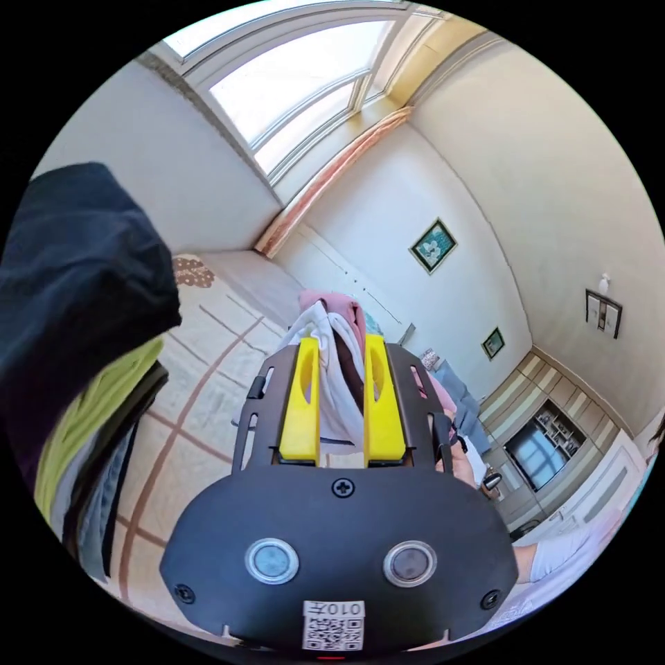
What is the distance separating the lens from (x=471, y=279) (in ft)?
7.654

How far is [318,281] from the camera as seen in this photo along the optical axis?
2.099m

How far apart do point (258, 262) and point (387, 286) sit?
1516 millimetres

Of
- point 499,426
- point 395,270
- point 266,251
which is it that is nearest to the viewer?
point 266,251

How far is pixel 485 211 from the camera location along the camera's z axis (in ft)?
6.109

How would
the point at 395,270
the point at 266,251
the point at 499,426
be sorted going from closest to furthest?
the point at 266,251 < the point at 395,270 < the point at 499,426

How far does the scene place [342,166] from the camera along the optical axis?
1.313 meters

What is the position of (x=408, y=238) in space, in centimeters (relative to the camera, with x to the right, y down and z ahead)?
(87.8, -119.7, 204.4)

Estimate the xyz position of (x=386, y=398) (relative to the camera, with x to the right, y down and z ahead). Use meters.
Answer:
(0.022, 0.025, 0.079)

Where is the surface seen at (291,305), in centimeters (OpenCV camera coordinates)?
(-27.8, -21.8, 124.1)

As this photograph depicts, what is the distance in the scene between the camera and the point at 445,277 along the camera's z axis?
2290mm

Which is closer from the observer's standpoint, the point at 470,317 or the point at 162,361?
the point at 162,361

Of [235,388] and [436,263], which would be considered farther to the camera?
[436,263]

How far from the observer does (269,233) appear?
152.4cm

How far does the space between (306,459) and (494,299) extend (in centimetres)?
364.3

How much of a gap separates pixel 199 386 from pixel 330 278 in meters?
1.935

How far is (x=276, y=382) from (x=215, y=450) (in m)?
0.317

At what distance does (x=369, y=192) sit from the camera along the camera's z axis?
69.97 inches

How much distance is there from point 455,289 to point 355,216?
1676 mm

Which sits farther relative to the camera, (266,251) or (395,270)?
(395,270)

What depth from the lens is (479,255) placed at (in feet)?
7.184

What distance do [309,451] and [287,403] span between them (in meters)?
0.023

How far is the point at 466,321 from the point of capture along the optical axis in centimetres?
259.7
